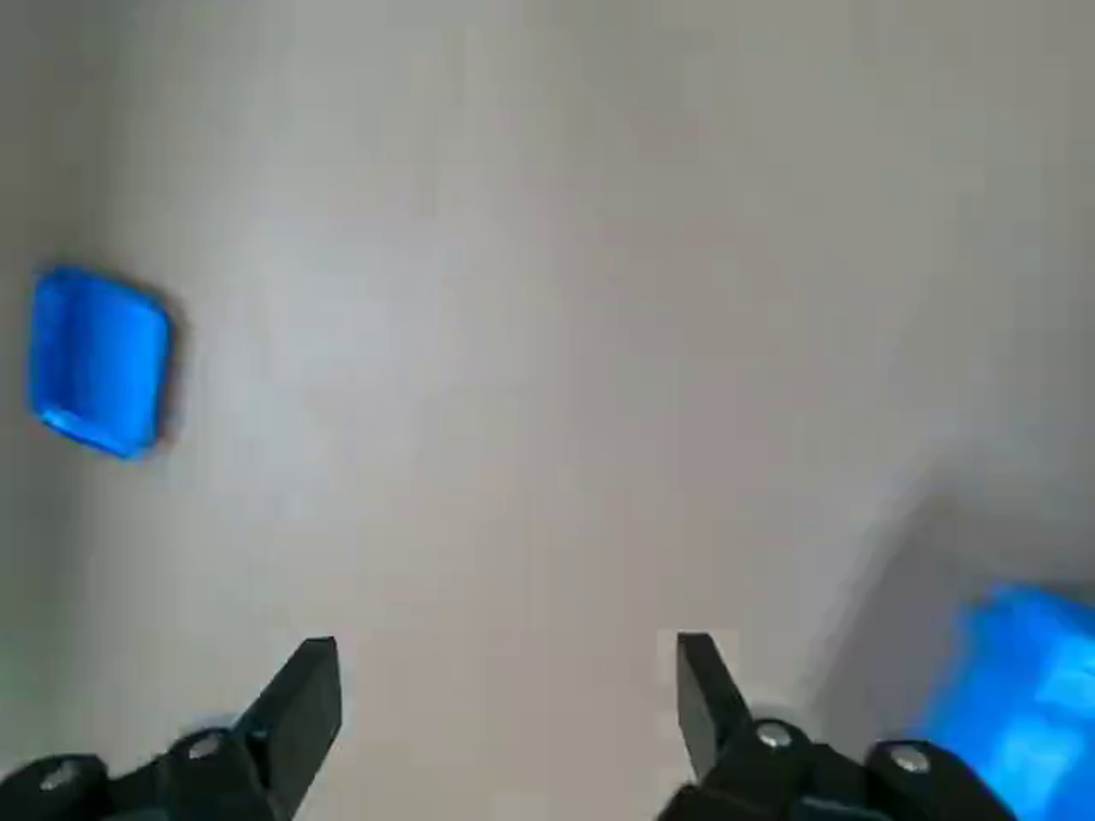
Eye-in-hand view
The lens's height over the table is 343mm.
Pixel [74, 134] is 0mm above the table.
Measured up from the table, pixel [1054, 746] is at 80mm.
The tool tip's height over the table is 208mm.
